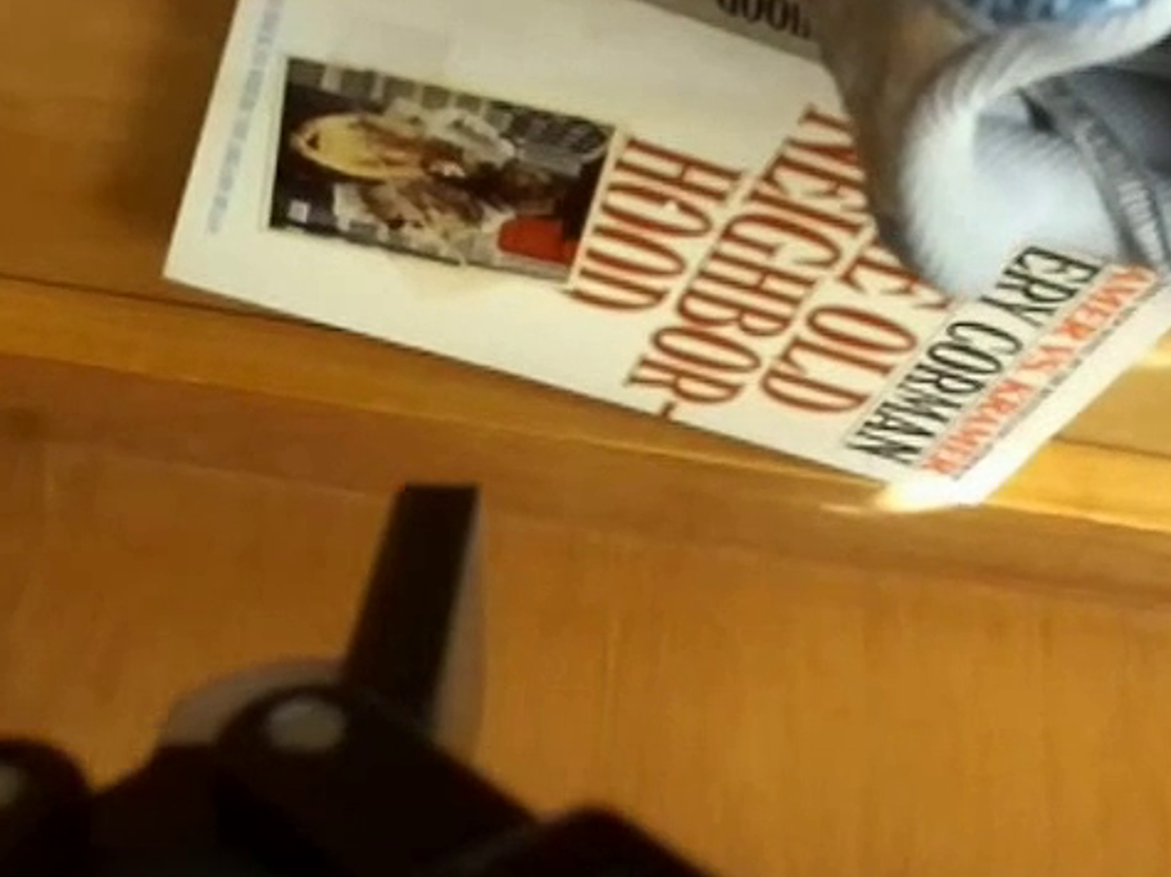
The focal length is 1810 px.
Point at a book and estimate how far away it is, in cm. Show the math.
Pixel: (532, 171)
Edge pixels: (225, 46), (1160, 333)
Size in pixels = sqrt((1160 - 225)^2 + (333 - 46)^2) = 978 px
True size: about 17.7 cm
Distance = focal length * true size / size in pixels = 1810 * 17.7 / 978 = 32.8 cm
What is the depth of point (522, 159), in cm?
31.7
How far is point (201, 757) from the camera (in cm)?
11.4
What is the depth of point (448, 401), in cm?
39.2
